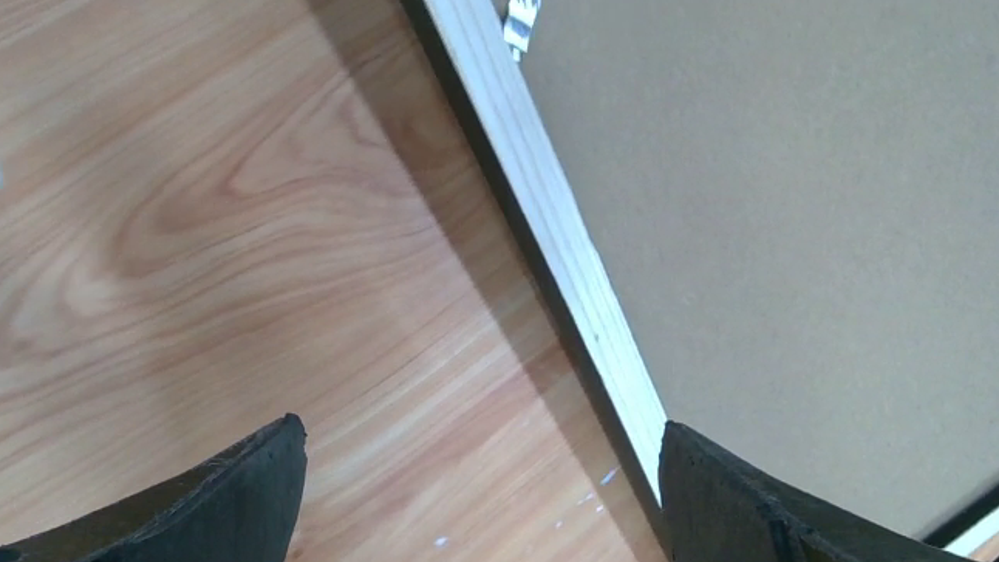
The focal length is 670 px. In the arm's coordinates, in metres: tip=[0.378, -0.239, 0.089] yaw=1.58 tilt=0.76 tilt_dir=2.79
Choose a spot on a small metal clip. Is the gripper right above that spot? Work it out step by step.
Small metal clip: pixel (520, 8)
Going straight down, the gripper lands at: (403, 365)
Error right in the picture ≈ 0.035 m
Error up in the picture ≈ 0.111 m
Picture right, in the arm's axes = (cos(yaw), sin(yaw)) = (cos(1.58), sin(1.58)) = (-0.009, 1.000)
Picture up, in the arm's axes = (-sin(yaw), cos(yaw)) = (-1.000, -0.009)
Move = error right × picture right + error up × picture up = 0.035 × (-0.009, 1.000) + 0.111 × (-1.000, -0.009) = (-0.111, 0.034) m
Target = tip + move = (0.378, -0.239) + (-0.111, 0.034) = (0.267, -0.205) m
Distance to move = √((-0.111)² + 0.034²) = 0.116 m
Lined up (within 0.02 m)? 0.116 ≥ 0.02, so no
